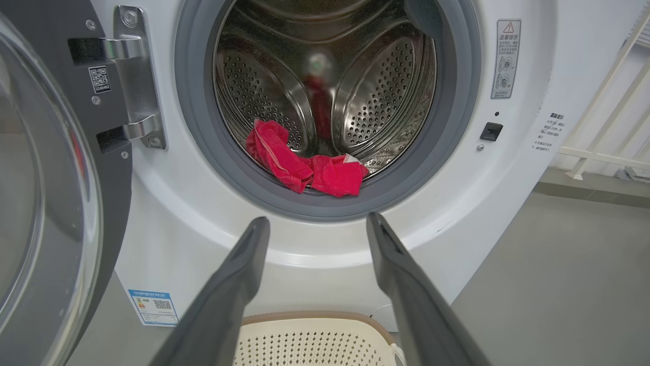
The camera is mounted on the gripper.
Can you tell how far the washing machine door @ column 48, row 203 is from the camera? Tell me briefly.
Looks like 5.9 inches.

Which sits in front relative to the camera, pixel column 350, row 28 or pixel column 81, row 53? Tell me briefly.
Pixel column 81, row 53 is the nearer one.

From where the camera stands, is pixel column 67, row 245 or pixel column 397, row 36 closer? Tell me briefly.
Pixel column 67, row 245 sits closer.

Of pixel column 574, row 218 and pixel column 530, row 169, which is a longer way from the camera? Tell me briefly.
Probably pixel column 574, row 218.

